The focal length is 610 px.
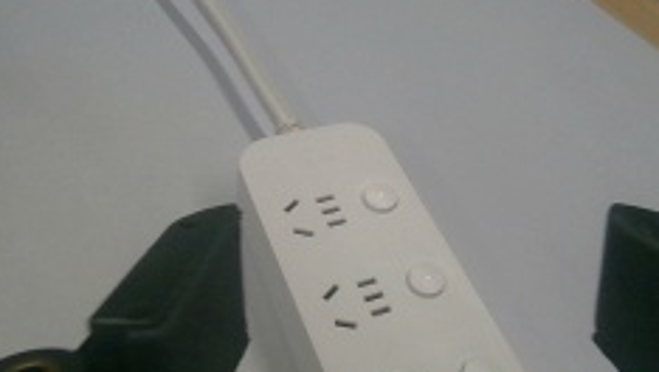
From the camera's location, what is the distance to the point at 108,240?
26.2 cm

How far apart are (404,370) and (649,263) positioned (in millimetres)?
133

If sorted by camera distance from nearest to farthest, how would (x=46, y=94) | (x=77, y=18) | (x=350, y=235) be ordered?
(x=350, y=235)
(x=46, y=94)
(x=77, y=18)

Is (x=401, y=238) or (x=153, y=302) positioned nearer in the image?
(x=153, y=302)

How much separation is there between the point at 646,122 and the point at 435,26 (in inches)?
5.56

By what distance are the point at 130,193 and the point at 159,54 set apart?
98 millimetres

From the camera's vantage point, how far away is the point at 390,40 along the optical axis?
0.377 metres

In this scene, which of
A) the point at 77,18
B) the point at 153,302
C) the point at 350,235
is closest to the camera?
the point at 153,302

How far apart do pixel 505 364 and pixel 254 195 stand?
0.377 ft

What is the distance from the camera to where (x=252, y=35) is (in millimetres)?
364

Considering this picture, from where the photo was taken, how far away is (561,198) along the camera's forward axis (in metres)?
0.311

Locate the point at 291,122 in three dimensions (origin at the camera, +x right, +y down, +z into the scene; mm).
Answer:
(-17, -30, 291)

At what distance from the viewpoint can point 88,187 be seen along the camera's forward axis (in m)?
0.279

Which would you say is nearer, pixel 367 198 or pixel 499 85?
pixel 367 198

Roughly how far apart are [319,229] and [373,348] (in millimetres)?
53

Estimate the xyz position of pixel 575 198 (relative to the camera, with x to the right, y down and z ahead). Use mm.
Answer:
(128, 7, 312)

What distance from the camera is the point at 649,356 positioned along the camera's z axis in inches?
3.37

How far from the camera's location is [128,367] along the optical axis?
6.7cm

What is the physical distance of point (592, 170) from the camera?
1.071ft

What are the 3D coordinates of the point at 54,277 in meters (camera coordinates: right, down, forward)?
(-0.110, 0.037, 0.248)

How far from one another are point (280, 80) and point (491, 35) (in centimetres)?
14.8

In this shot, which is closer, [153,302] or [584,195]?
[153,302]

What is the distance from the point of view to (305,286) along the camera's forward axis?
223 millimetres
